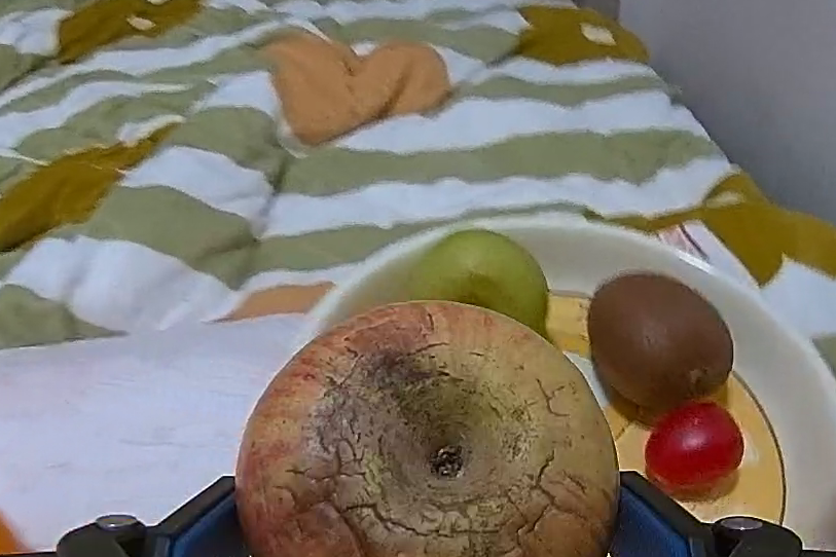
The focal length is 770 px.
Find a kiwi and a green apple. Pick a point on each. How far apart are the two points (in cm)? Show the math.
Kiwi: at (662, 346), depth ~ 26.3 cm
Green apple: at (484, 268), depth ~ 26.7 cm
Gap across the image ~ 6.9 cm
Depth gap = 26.7 - 26.3 = 0.4 cm
Straight-line distance = sqrt(gap across the image**2 + depth gap**2) = sqrt(6.9**2 + 0.4**2) = 6.9 cm
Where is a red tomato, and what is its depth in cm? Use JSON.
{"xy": [696, 444], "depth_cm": 24.7}
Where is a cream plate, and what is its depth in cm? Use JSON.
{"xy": [782, 394], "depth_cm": 27.7}
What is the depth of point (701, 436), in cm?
24.8
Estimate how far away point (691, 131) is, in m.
0.806
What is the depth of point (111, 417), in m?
0.273
